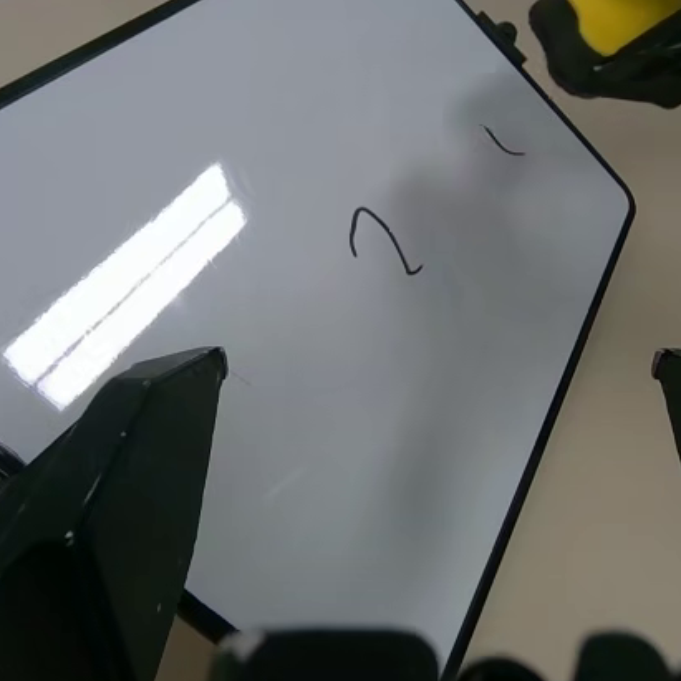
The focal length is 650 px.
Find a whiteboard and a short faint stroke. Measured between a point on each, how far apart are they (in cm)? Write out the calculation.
Whiteboard: pixel (181, 194), depth ≈ 17.1 cm
Short faint stroke: pixel (376, 219), depth ≈ 20.4 cm
Offset in the image plane ≈ 5.1 cm
Depth offset = 20.4 − 17.1 = 3.3 cm
Straight-line distance = √(offset in the image plane² + depth offset²) = √(5.1² + 3.3²) = 6.1 cm
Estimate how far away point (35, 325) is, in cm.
14.2
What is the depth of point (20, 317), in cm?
14.1
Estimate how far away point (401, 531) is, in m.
0.173
